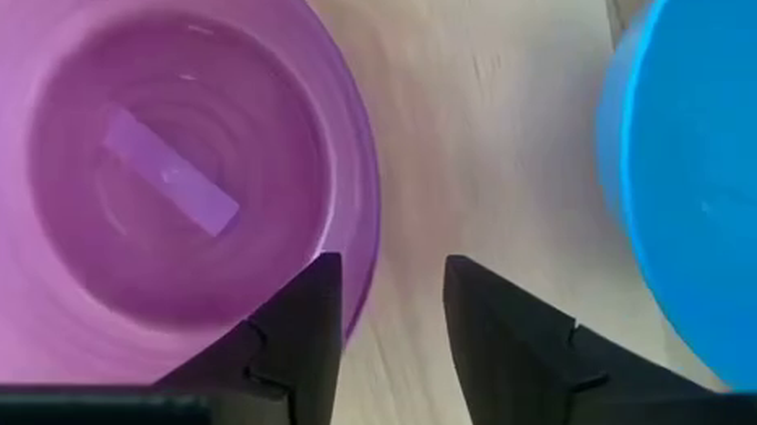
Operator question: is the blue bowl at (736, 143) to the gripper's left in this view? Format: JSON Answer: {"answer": false}
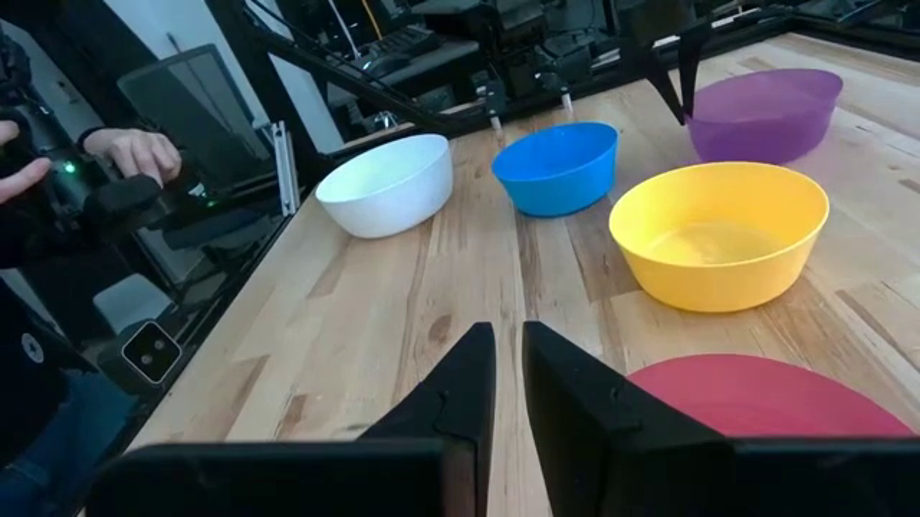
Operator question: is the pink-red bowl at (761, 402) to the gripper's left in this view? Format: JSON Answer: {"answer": false}
